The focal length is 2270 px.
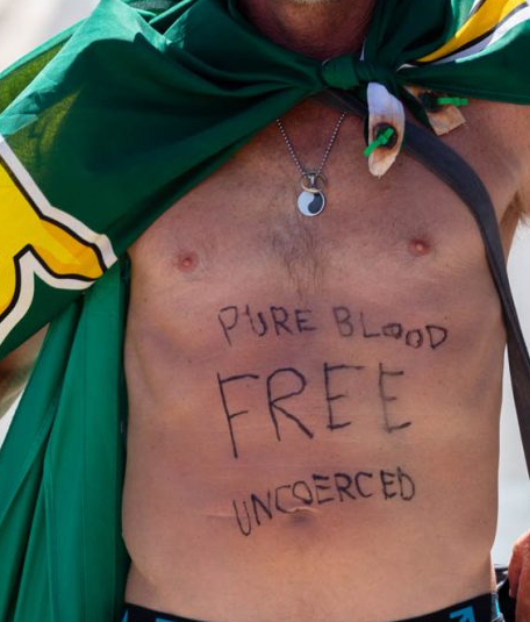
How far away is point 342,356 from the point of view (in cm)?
281

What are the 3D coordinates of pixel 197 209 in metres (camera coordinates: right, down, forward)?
(-0.09, -0.13, 2.87)

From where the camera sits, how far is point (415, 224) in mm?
2840

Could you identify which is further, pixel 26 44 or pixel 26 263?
pixel 26 44

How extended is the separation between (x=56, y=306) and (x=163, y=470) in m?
0.25

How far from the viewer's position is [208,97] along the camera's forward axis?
286 centimetres

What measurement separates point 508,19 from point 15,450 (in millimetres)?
853

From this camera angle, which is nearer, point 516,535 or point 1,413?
point 1,413

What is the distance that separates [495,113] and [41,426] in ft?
2.34

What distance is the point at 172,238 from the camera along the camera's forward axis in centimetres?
286

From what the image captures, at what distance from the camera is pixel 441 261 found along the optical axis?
2.84 meters

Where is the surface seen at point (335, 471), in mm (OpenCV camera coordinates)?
(87, 198, 2800)

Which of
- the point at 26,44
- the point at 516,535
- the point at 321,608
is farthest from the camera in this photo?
the point at 26,44

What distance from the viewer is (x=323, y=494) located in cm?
280

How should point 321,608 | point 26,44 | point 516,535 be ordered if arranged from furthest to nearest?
point 26,44, point 516,535, point 321,608

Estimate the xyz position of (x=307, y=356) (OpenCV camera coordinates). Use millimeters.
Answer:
(52, 56, 2802)

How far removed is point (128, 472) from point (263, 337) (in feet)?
0.86

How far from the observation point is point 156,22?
2984 mm

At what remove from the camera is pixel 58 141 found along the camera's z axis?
9.36 feet

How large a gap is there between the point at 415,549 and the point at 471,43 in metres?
0.66

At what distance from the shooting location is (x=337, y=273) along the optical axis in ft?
9.28

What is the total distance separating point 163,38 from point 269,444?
1.78 ft

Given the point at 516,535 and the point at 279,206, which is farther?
the point at 516,535
